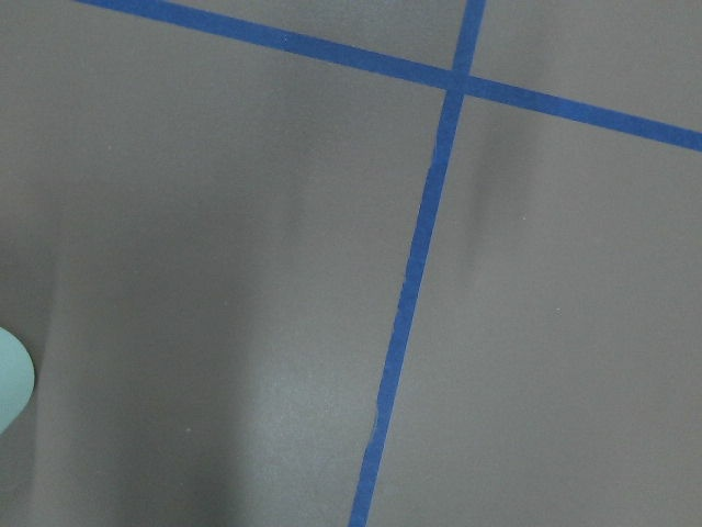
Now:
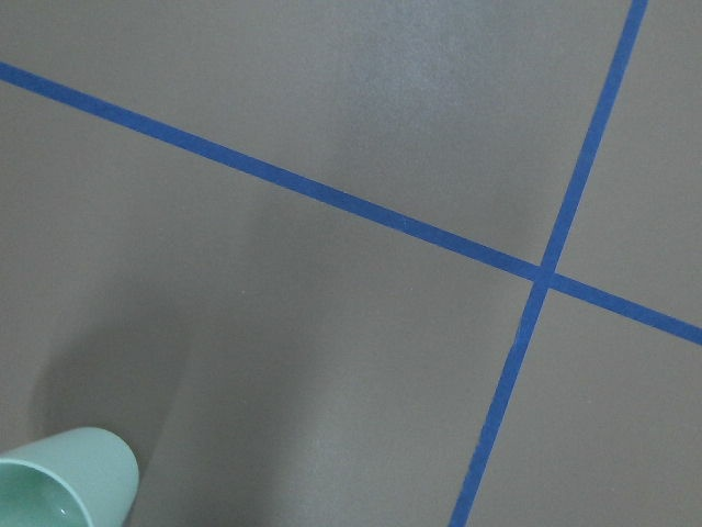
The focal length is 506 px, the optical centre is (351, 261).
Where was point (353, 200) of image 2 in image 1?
out of view
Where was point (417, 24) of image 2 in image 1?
out of view
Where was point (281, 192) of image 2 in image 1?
out of view
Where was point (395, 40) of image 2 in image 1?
out of view
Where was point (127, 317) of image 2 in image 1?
out of view
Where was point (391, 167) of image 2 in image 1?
out of view
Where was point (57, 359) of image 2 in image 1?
out of view
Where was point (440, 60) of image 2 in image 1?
out of view
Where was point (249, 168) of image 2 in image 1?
out of view
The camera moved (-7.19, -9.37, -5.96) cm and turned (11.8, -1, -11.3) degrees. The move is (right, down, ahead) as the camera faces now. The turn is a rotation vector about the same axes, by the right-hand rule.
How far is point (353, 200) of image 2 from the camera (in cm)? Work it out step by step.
Match in image 1: out of view, so can't triangulate
Depth by eye ≈ 33.7 cm
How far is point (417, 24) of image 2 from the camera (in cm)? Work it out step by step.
Match in image 1: out of view, so can't triangulate
Depth by eye ≈ 35.1 cm
